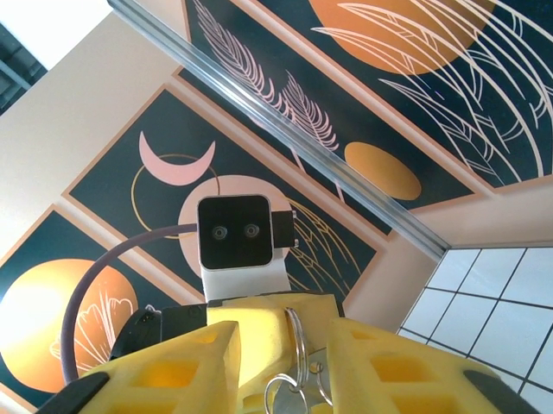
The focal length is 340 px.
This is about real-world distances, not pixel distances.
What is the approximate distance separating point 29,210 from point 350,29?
27.14 inches

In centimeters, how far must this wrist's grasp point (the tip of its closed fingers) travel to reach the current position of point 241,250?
10.2

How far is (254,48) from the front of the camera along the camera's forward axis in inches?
24.06

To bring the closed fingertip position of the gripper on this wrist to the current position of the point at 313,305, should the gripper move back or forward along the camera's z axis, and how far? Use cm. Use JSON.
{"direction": "forward", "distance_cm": 2.3}

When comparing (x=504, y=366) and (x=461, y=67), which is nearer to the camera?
(x=461, y=67)

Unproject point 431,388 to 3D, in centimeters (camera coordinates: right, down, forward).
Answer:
(2.7, 3.1, 5.8)

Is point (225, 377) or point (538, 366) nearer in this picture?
point (225, 377)

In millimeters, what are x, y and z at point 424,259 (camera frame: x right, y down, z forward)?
(348, 114, 796)

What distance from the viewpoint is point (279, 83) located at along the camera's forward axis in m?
0.657

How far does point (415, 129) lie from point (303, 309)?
48.7 cm

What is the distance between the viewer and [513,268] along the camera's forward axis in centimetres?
53.9

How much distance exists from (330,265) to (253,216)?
59.9 centimetres

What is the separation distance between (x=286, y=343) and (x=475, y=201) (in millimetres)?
584

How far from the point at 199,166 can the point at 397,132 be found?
0.419m

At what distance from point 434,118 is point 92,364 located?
75.6cm

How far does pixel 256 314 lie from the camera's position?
0.110 metres

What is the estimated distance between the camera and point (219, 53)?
0.709 metres

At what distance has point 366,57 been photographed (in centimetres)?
46.0

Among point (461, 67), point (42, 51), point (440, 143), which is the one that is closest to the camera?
point (461, 67)

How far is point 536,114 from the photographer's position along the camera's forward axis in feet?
1.220

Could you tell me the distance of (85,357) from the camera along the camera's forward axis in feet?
2.204

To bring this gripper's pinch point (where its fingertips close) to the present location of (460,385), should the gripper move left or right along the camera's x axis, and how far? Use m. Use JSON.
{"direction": "right", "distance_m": 0.030}

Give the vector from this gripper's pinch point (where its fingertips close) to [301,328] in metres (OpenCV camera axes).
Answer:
(0.006, 0.001, 0.009)

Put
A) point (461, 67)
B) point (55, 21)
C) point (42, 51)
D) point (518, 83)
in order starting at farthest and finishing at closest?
point (42, 51) > point (55, 21) > point (461, 67) > point (518, 83)

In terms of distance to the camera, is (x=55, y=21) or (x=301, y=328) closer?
(x=301, y=328)

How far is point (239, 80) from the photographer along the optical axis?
754 millimetres

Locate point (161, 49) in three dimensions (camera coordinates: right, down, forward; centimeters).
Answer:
(-26.2, -36.8, 77.2)
